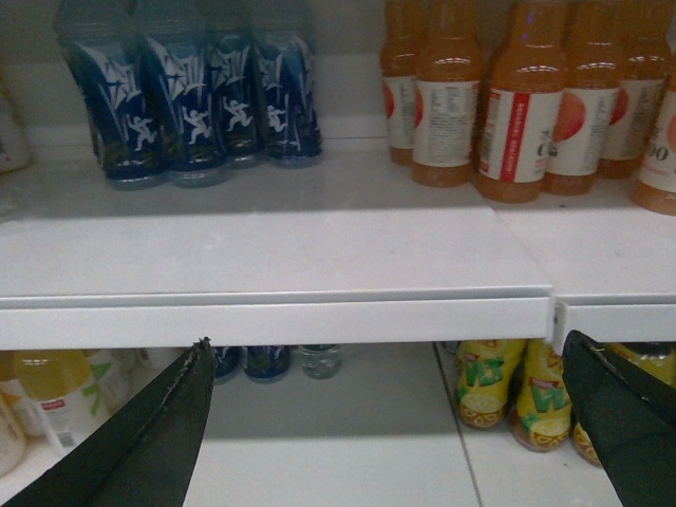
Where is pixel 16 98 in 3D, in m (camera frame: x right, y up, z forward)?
(-0.425, 0.214, 0.541)

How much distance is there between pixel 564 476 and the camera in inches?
18.72

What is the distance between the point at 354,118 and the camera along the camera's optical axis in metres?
0.541

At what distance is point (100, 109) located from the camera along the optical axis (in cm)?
42.6

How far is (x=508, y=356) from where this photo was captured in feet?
1.515

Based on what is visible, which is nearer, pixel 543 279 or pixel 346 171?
pixel 543 279

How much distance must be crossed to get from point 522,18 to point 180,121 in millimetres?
333

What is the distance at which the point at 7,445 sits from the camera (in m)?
0.479

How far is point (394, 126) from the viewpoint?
1.611 ft

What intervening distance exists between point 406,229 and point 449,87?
145mm

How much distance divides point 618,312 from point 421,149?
0.780ft

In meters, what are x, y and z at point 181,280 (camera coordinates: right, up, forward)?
(-0.119, -0.011, 0.302)

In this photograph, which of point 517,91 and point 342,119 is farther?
point 342,119

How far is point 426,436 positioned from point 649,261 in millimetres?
326

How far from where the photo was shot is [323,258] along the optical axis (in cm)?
32.7

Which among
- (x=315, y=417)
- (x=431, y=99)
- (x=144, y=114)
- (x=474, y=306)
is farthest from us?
(x=315, y=417)

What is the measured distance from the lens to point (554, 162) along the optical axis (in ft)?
1.386
